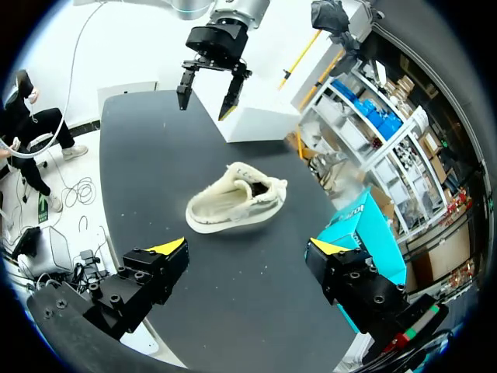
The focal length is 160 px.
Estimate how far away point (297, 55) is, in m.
1.504
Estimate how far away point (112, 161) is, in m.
0.296
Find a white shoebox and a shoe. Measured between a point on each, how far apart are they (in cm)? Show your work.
White shoebox: at (261, 118), depth ≈ 48.9 cm
Shoe: at (245, 197), depth ≈ 33.9 cm
Difference in the image plane ≈ 24.0 cm
Depth difference = 48.9 - 33.9 = 15.0 cm
Straight-line distance = √(difference in the image plane² + depth difference²) = √(24.0² + 15.0²) = 28.3 cm
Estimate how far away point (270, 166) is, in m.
0.544
